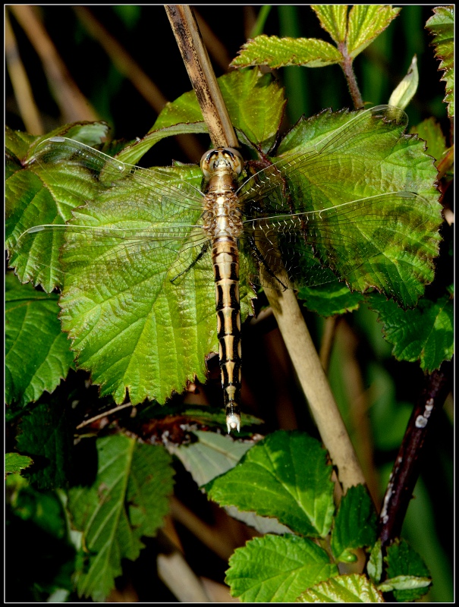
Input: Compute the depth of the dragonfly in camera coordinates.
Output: 14.5 centimetres
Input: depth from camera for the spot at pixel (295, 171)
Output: 13.5 centimetres
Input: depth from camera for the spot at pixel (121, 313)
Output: 13.4 centimetres
